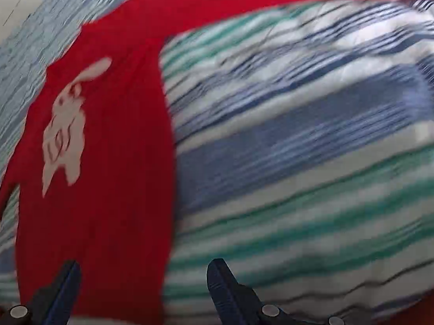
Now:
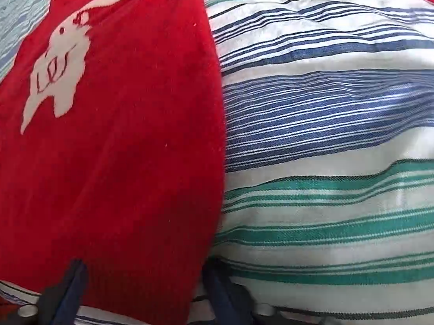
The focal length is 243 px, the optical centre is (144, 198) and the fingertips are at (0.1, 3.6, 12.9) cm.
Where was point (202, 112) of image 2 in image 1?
[162, 177]
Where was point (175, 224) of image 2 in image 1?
[150, 257]
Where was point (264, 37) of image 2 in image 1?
[202, 106]
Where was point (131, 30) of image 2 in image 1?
[113, 108]
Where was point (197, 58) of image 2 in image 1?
[158, 132]
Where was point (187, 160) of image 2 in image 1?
[154, 215]
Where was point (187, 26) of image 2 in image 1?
[150, 103]
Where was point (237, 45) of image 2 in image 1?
[184, 117]
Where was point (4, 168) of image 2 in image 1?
[32, 226]
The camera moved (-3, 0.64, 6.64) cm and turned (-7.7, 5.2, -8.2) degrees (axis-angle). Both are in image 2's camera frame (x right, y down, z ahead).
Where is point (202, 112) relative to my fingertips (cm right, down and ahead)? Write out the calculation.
Match in image 1: (162, 177)
Lens distortion: small
Corrected for the turn = (162, 177) rotated by (7.7, -5.2, 8.2) degrees = (145, 145)
Disparity in x = 145 - 202 = -57 px
Pixels from centre = 145 - 144 = 1 px
Depth = (focal length * move right - pixels from centre * move ahead) / disparity = (243 * (-3) - 1 * 6.64) / (-57) = (-729 - 6.64) / (-57) = -735.64 / (-57) = 12.9 cm
Right of the camera ~ 3.3 cm
Down from the camera ~ -4.9 cm
From the fingertips = (right, down, depth) - fingertips = (3.3, -4.9, 12.9) - (0.1, 3.6, 12.9) = (3.2, -8.5, 0.0) cm
Between the fingers? no
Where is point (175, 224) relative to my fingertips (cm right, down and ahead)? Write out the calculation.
Match in image 1: (150, 257)
Lens distortion: small
Corrected for the turn = (150, 257) rotated by (7.7, -5.2, 8.2) degrees = (122, 222)
Disparity in x = 122 - 175 = -53 px
Pixels from centre = 122 - 144 = -22 px
Depth = (focal length * move right - pixels from centre * move ahead) / disparity = (243 * (-3) - (-22) * 6.64) / (-53) = (-729 - (-146.08)) / (-53) = -582.92 / (-53) = 11.0 cm
Right of the camera = (x - centre x) * depth / focal length = (175 - 144) * 11.0 / 243 = 1.4 cm
Down from the camera = (y - centre y) * depth / focal length = (224 - 198) * 11.0 / 243 = 1.2 cm
From the fingertips = (right, down, depth) - fingertips = (1.4, 1.2, 11.0) - (0.1, 3.6, 12.9) = (1.3, -2.4, -1.9) cm
Between the fingers? no
